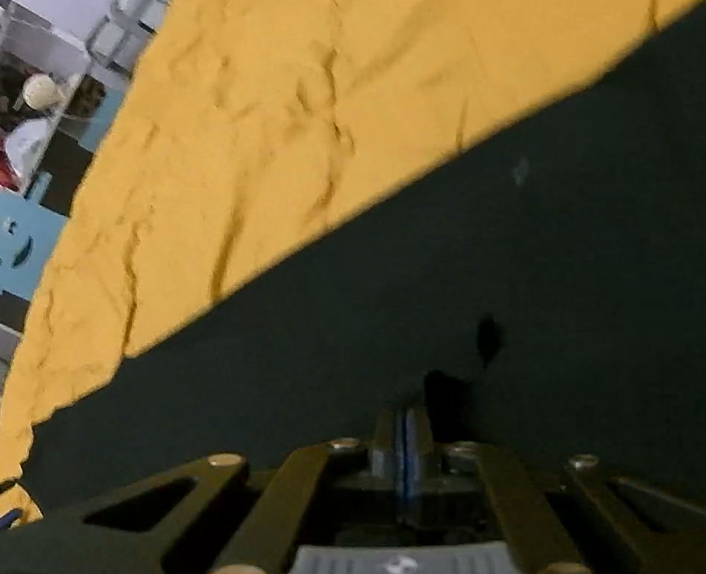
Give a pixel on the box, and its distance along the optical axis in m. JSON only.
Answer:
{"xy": [14, 248], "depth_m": 1.744}

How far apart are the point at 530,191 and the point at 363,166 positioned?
0.157 m

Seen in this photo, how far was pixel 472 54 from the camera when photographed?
27.9 centimetres

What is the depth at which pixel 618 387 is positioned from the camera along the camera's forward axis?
12.6cm

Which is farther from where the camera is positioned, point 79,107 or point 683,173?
point 79,107

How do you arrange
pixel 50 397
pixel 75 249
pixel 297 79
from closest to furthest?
pixel 297 79 < pixel 50 397 < pixel 75 249

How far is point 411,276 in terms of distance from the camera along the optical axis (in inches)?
8.08

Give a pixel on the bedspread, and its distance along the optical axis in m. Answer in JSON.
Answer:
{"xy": [411, 11], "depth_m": 0.361}

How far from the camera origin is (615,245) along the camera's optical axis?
14.2 cm

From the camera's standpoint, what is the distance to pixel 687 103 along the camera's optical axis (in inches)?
6.11

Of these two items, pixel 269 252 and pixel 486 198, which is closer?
pixel 486 198

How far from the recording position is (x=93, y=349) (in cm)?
61.0

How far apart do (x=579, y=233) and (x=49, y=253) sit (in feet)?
6.751

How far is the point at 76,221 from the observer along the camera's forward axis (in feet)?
2.945

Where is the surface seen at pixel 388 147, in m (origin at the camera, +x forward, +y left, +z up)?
(0.307, -0.019, 0.079)

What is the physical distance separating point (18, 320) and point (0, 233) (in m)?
0.402

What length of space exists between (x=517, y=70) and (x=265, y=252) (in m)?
0.203

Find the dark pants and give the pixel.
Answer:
(633, 248)

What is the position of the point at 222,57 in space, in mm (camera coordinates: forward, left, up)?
(764, 201, 341)

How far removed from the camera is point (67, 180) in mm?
2089
